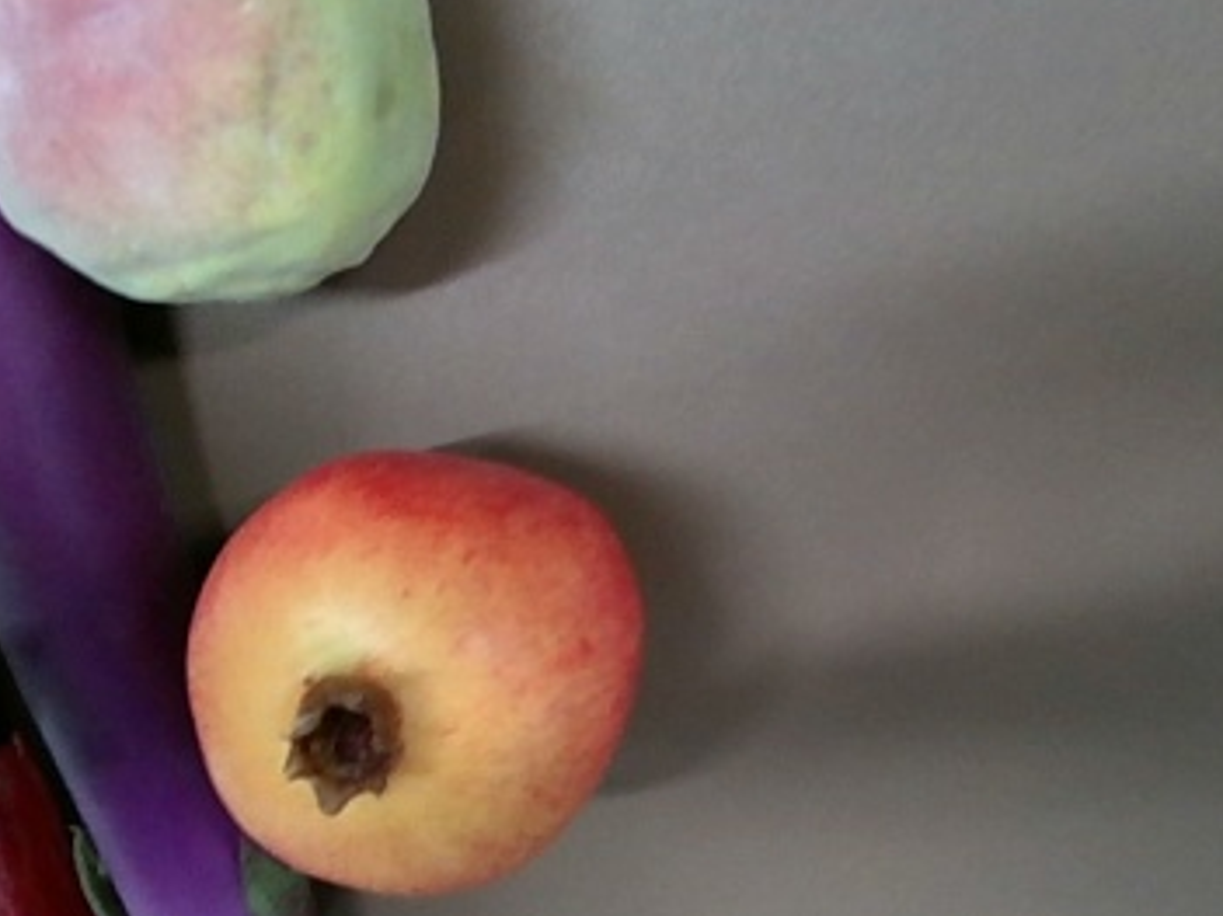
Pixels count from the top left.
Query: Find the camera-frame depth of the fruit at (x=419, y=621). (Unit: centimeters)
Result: 20.9 cm
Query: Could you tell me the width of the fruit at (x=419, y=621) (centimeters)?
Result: 7.3 cm
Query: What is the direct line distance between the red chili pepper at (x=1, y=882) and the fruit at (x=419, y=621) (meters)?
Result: 0.137 m
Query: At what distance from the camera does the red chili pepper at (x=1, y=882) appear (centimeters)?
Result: 27.9 cm
